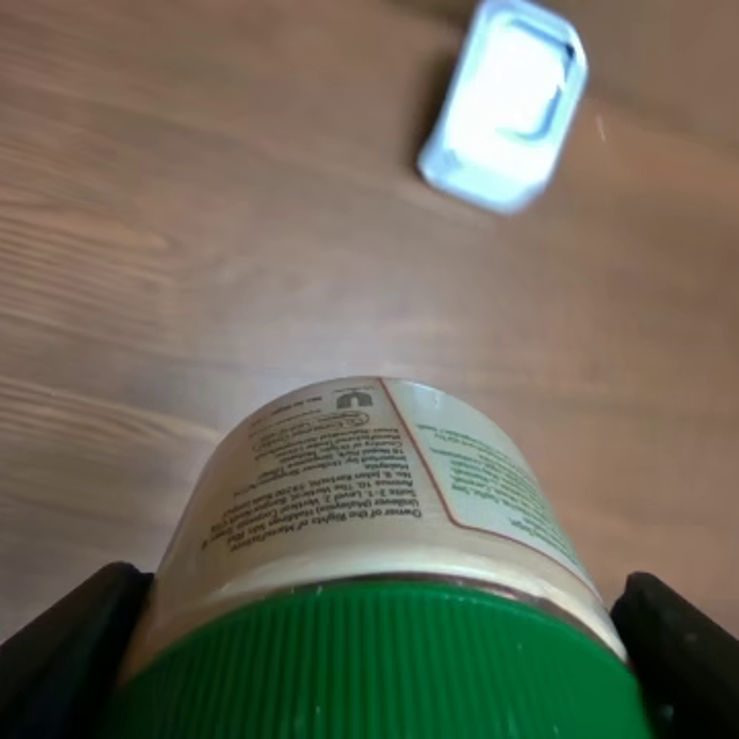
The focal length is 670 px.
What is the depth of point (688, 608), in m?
0.081
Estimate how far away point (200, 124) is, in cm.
49.3
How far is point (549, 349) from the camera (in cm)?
56.1
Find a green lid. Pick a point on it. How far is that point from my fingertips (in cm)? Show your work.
Where the fingertips would meet: pixel (376, 607), depth ≈ 9.5 cm
Green lid: pixel (386, 659), depth ≈ 6.3 cm
Forward = object depth - fingertip depth = 6.3 - 9.5 = -3.2 cm
Right of the fingertips ≈ 0.1 cm
Down from the fingertips ≈ -0.7 cm
Total distance = √(forward² + right² + down²) = √((-3.2)² + 0.1² + (-0.7)²) = 3.3 cm
